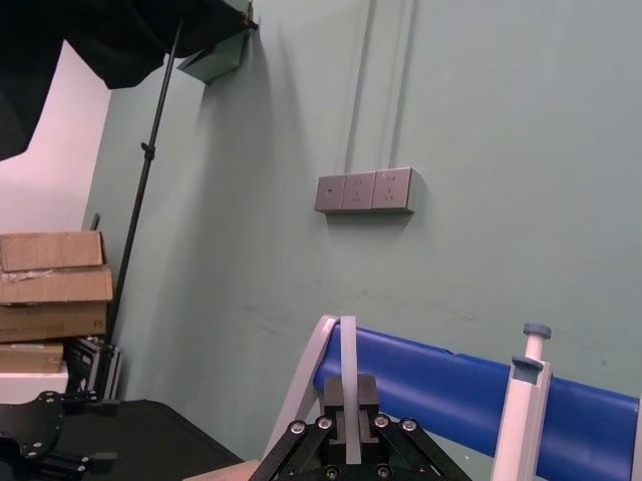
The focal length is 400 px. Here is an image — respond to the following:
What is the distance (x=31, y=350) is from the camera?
148.7 centimetres

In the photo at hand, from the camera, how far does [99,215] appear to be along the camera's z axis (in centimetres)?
222.3

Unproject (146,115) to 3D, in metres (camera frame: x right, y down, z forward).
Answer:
(-0.914, -0.675, 2.015)

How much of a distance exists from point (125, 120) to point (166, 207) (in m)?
0.936

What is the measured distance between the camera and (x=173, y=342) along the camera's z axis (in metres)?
1.397

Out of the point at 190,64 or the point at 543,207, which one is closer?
the point at 543,207

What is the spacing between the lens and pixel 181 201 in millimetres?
1539

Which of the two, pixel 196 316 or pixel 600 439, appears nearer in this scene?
pixel 600 439

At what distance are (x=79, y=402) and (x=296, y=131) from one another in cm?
89.3

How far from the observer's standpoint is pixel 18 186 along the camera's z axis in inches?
85.74

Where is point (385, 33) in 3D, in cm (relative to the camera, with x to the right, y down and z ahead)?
(15.0, -53.0, 97.3)

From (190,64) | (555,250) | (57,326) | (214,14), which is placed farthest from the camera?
(57,326)

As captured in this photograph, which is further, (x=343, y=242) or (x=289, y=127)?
(x=289, y=127)

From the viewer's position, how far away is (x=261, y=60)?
52.30 inches

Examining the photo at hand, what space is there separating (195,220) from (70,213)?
4.635 ft

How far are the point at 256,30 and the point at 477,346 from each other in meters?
1.278

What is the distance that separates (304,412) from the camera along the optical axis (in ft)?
1.286

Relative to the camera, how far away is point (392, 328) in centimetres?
81.2

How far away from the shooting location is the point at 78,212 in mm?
2396

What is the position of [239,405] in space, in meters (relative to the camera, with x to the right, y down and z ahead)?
(-0.238, 0.441, 1.093)

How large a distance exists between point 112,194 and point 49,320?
80.3 cm

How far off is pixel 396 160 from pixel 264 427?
2.435ft

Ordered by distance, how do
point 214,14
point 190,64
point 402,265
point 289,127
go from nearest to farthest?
point 402,265
point 289,127
point 214,14
point 190,64
